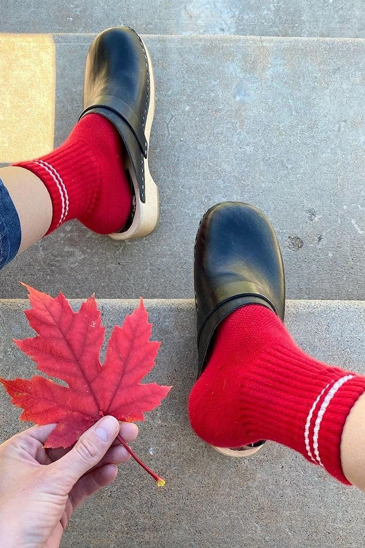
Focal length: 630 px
* **the black leather clog at 235,274 distance from lens:** 25.4 in
* **greater camera distance (the surface at 363,344, the surface at 327,191):** the surface at 327,191
* **lens-to-surface at 41,23 distance:** 32.8 in
* **the surface at 162,363 depth:** 24.6 in
